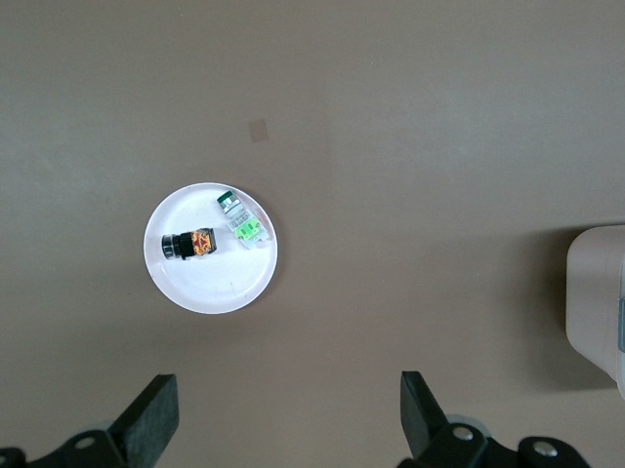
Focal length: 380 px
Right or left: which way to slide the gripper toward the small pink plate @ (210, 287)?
Left
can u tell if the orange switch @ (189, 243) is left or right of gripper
Left
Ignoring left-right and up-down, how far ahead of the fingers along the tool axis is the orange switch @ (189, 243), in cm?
Roughly 35.1cm
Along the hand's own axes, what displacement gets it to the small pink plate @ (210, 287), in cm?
Left: 14.3cm, down: 4.2cm, forward: 38.2cm
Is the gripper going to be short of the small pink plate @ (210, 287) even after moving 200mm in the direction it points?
Yes
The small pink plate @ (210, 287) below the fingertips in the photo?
No
